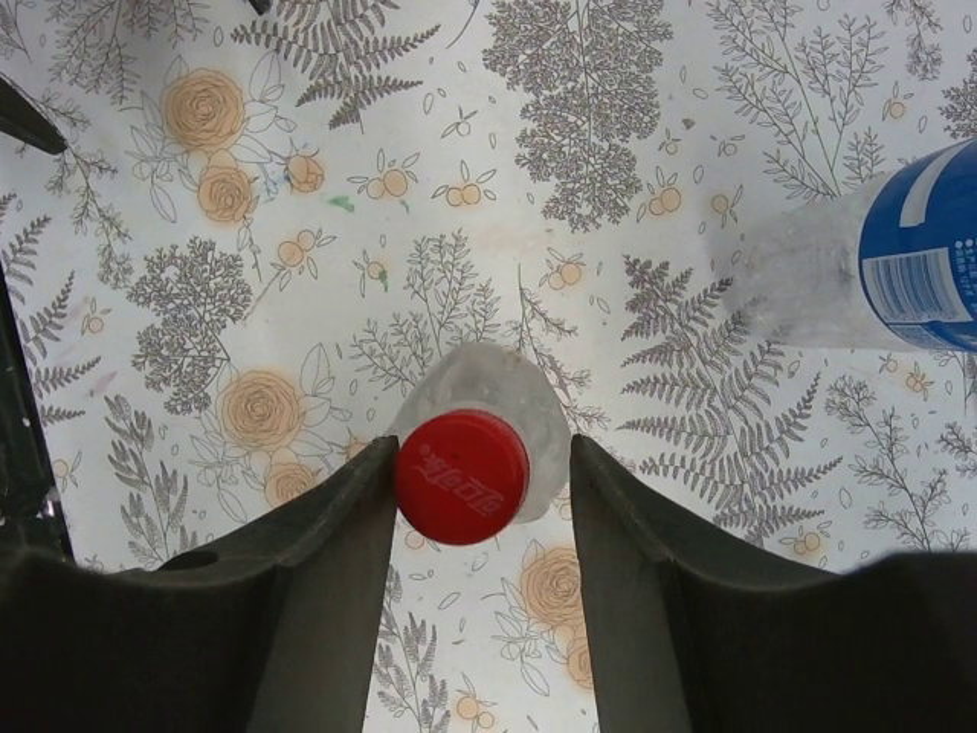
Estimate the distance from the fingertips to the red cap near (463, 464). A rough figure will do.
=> 0.02 m
